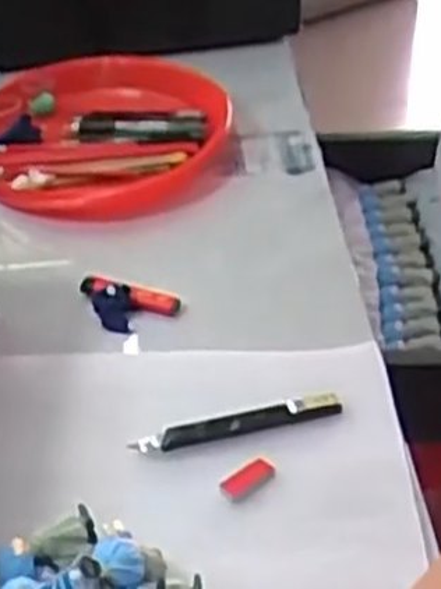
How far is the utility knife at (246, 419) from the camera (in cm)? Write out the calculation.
Opposite edges: (128, 448), (339, 400)
Real span parallel to the image plane ~ 14.1 cm
Span in the image = sqrt((339 - 128)**2 + (448 - 400)**2) = 216 px
Focal length ~ 990 px
Distance = focal length * real span / span in the image = 990 * 14.1 / 216 = 64.6 cm
